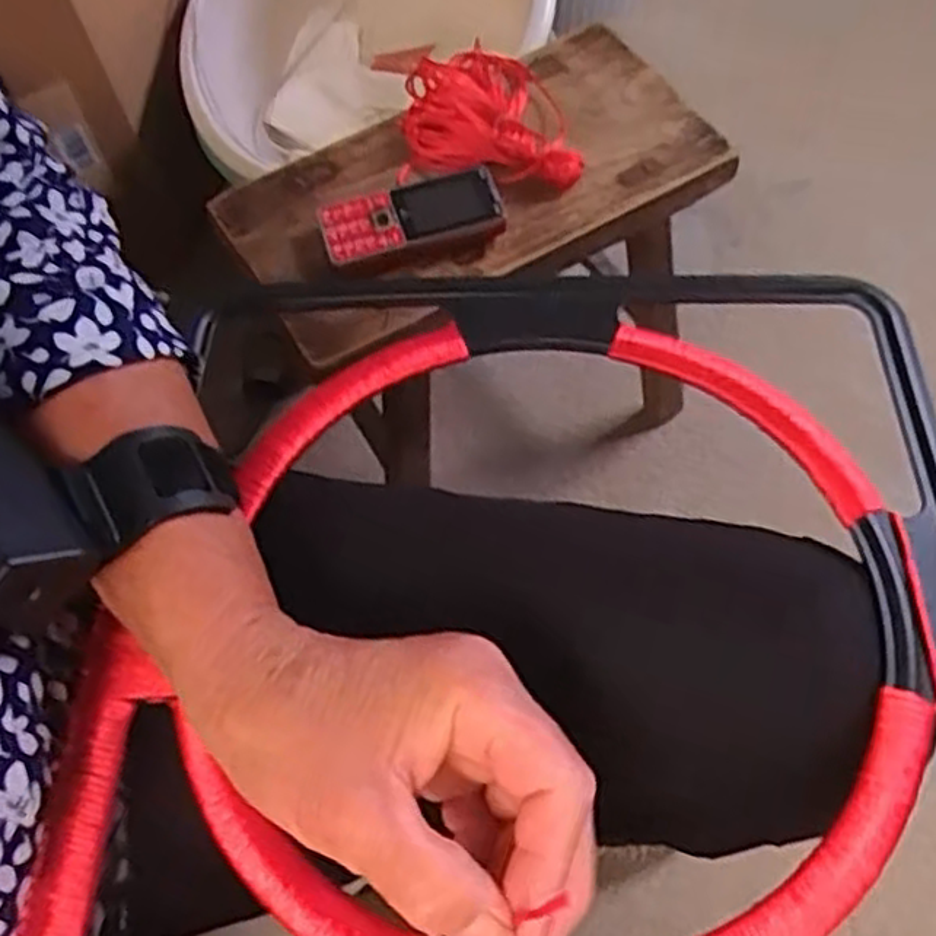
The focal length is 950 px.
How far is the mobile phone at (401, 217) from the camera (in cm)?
69.3
